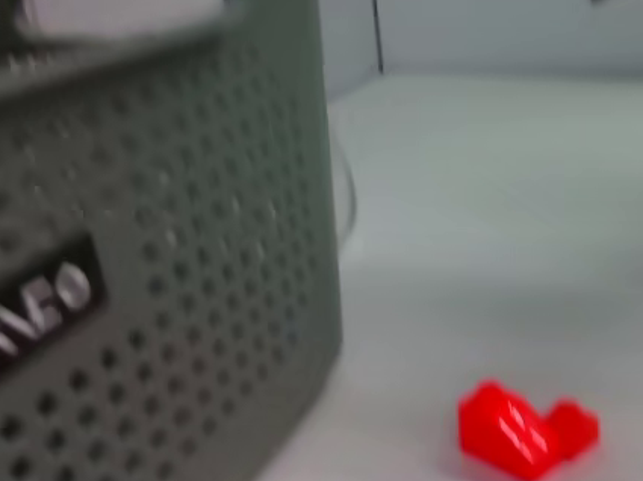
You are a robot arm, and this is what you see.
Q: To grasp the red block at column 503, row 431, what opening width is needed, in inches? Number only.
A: 0.9
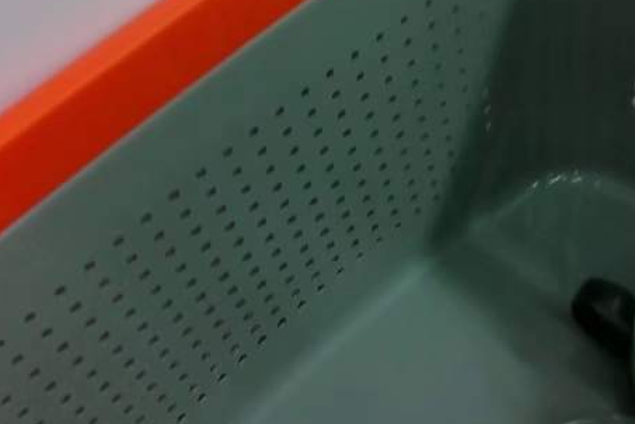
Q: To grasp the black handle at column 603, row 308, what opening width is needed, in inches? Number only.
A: 1.0
